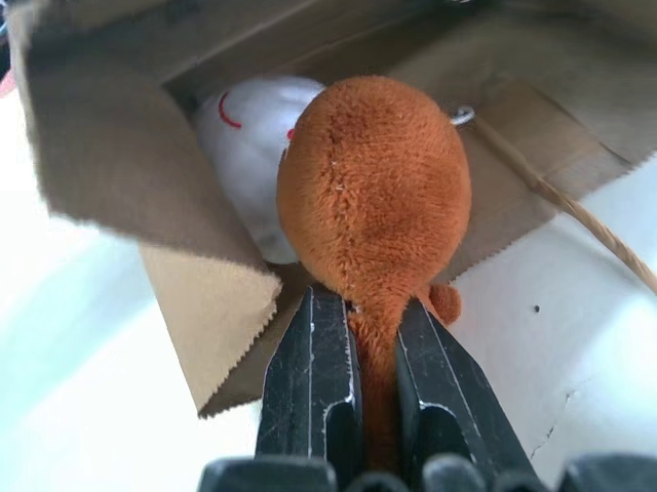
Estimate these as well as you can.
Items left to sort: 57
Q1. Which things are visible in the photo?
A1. Orange-brown plush item, black gripper jaws, cardboard box, white item with red markings, twisted tan cord

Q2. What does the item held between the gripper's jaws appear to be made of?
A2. Soft, fuzzy plush fabric

Q3. State how much farther from the camera the point at (131, 421) is than the point at (373, 311). In mm, please.
A3. 77 millimetres

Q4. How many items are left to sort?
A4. There are 57 items left to sort.

Q5. Figure out the depth difference between the point at (106, 337) and the closer fuzzy reddish-brown plush toy @ (375, 196)
In mm, please.
A5. 106 millimetres

Q6. how far is it the point at (512, 327) to the fuzzy reddish-brown plush toy @ (375, 196)
In mm, please.
A6. 72 millimetres

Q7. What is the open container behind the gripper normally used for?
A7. It is normally used for storing or transporting items.

